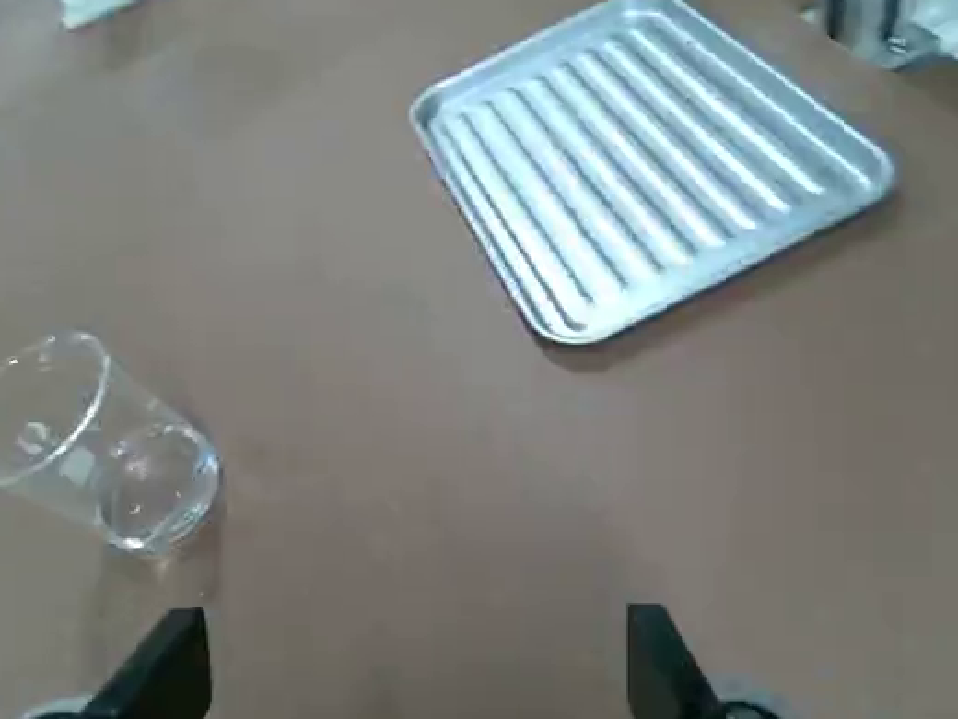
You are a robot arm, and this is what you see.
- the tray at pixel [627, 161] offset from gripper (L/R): right: 4 in
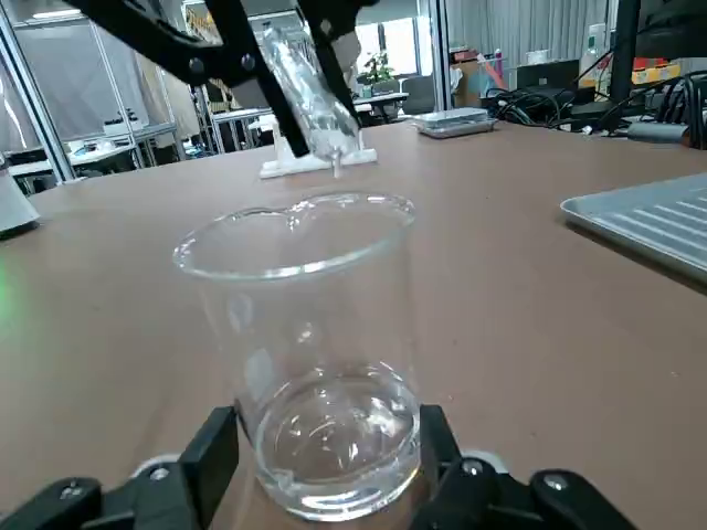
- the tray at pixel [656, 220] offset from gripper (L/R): right: 10 in
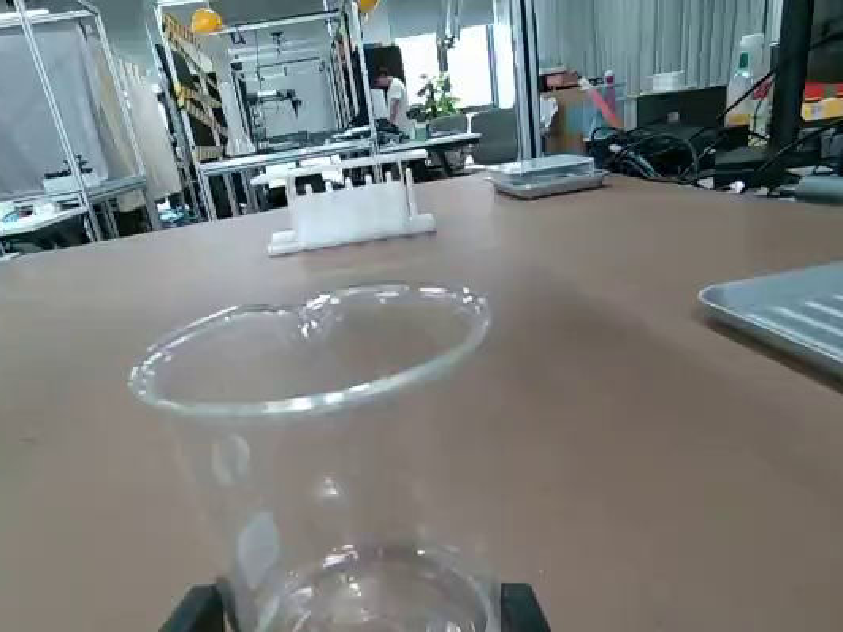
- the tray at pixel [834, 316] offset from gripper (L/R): right: 10 in
